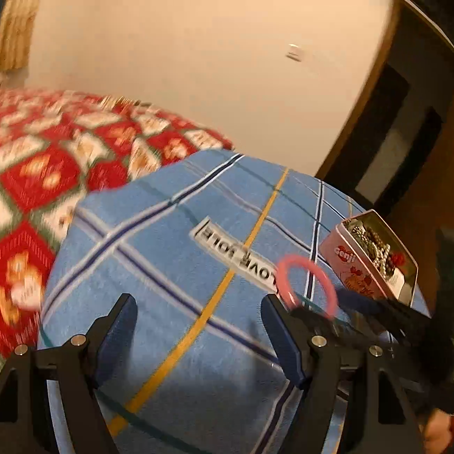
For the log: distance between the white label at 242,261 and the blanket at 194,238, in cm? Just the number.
4.8

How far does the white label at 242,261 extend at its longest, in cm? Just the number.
8.9

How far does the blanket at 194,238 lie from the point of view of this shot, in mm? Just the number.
181

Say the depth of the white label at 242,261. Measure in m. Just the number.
0.189

